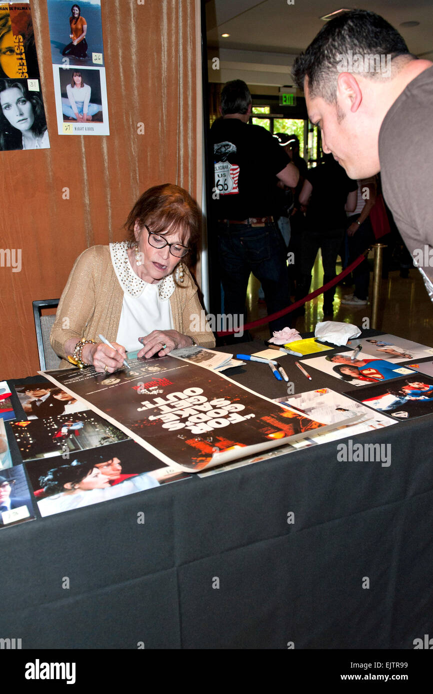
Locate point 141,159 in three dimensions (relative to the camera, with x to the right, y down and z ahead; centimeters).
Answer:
(-39, -97, 274)

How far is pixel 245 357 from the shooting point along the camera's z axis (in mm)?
1613

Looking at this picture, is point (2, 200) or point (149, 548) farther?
point (2, 200)

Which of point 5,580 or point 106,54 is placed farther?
point 106,54

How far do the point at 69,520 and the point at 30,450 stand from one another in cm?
25

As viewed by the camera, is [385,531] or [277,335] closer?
[385,531]

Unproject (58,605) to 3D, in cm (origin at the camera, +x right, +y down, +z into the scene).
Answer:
(-27, 45, 92)

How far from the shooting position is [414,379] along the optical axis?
4.78ft

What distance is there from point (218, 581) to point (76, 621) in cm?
28

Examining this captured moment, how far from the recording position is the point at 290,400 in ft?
4.31

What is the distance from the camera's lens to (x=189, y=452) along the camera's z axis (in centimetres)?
105

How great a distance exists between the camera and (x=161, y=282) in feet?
6.64

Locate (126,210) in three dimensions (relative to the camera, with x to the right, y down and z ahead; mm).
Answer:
(-470, -709, 2770)

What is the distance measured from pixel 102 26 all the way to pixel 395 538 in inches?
99.3

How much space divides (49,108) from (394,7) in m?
5.68

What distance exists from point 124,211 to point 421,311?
11.5 feet

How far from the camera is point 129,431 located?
114 cm

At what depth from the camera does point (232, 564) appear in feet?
3.52

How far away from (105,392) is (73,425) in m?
0.20

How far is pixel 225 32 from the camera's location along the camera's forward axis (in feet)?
23.2

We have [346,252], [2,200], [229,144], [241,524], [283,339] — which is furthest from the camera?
[346,252]

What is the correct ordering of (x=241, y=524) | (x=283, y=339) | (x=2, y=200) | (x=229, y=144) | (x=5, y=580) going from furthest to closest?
1. (x=229, y=144)
2. (x=2, y=200)
3. (x=283, y=339)
4. (x=241, y=524)
5. (x=5, y=580)

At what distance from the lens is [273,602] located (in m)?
1.15
